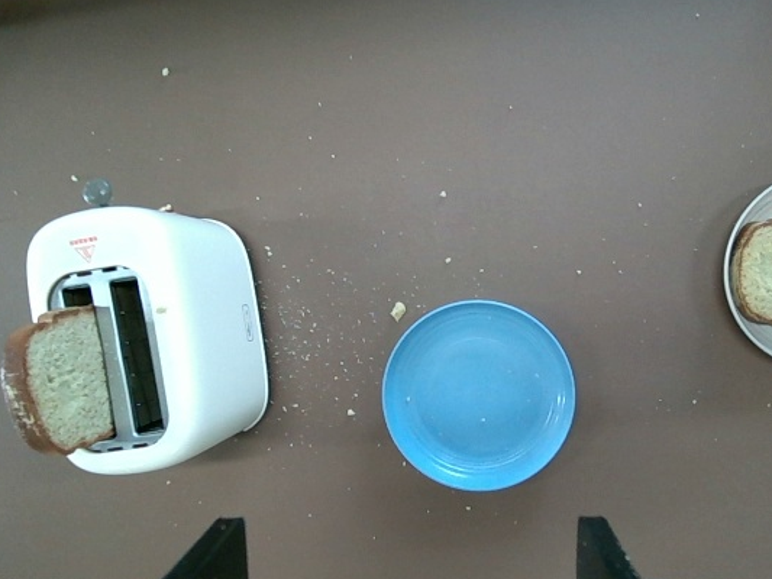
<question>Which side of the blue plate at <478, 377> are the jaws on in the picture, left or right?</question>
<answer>Left</answer>
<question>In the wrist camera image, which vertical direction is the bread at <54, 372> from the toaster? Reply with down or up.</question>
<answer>Down</answer>
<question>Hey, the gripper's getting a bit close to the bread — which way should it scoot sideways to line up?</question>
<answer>Left</answer>
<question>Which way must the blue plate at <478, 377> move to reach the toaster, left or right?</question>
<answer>Left</answer>
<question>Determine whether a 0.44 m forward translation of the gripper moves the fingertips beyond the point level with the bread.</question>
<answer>Yep</answer>
